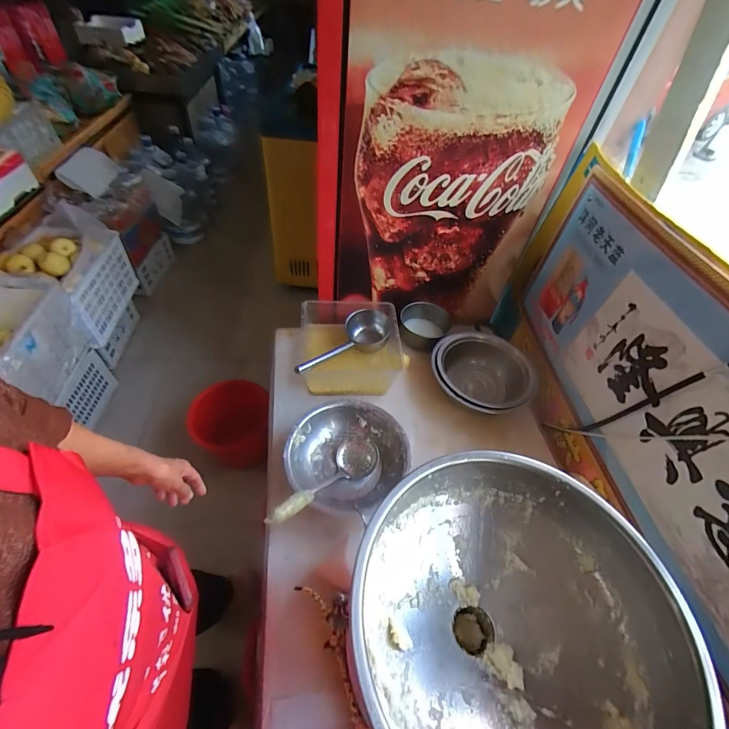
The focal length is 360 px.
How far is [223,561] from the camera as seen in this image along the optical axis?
1.241 meters

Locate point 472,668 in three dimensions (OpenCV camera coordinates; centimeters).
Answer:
(10.0, 28.0, 33.2)

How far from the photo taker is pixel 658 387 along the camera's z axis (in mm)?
793

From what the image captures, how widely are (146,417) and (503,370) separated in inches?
60.87

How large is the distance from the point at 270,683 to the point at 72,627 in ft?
2.115

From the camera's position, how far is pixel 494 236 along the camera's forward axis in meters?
1.141

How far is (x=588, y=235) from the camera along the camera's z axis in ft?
3.386

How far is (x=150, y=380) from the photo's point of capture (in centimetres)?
177.8

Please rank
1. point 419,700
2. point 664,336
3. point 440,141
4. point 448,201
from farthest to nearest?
point 448,201 → point 440,141 → point 664,336 → point 419,700

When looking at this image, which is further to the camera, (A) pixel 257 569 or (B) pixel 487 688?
(A) pixel 257 569

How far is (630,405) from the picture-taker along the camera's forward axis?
34.07 inches

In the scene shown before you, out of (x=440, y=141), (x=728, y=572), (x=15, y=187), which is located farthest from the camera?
(x=15, y=187)

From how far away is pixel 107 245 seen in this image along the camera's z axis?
1.599 metres

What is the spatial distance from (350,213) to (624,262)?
816mm

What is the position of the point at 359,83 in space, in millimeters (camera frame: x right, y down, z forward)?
(-12, -629, 827)

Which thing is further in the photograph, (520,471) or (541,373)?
(541,373)

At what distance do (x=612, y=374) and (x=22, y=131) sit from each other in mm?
2369

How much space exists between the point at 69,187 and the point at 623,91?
2274 mm

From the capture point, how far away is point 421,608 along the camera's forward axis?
346mm

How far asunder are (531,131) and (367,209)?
45.8cm

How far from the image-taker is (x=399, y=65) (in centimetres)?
81.3

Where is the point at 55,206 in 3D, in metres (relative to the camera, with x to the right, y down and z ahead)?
(-1.394, -0.714, 1.650)

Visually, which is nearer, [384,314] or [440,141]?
[440,141]
